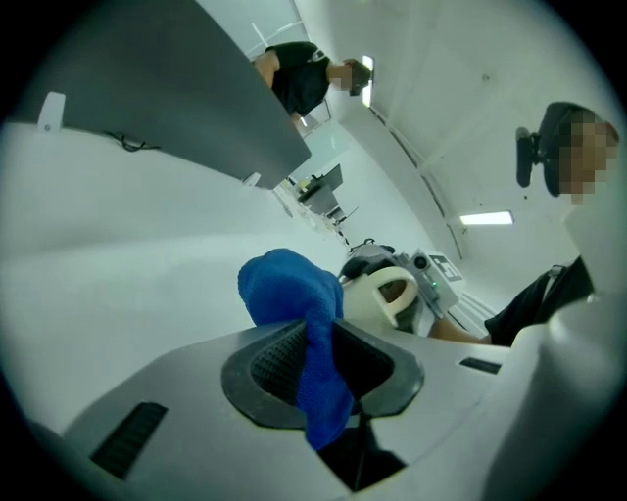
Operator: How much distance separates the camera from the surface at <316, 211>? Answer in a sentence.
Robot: The surface at <316, 211> sits 137.6 centimetres from the camera.
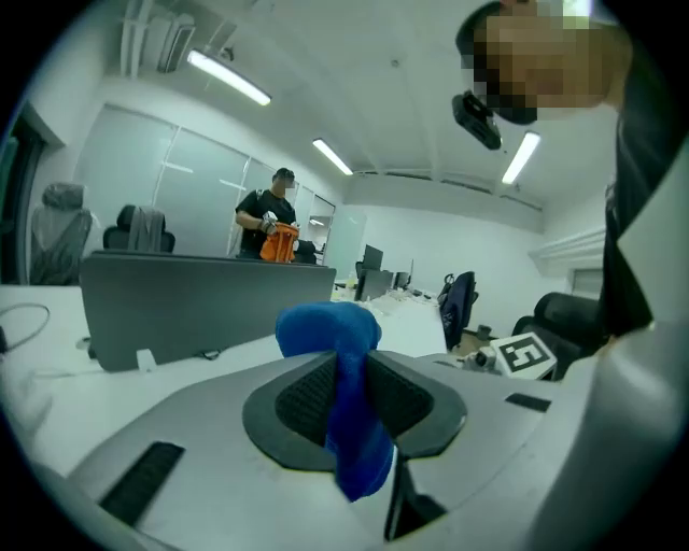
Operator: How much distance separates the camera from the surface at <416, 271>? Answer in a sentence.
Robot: The surface at <416, 271> sits 341.4 centimetres from the camera.
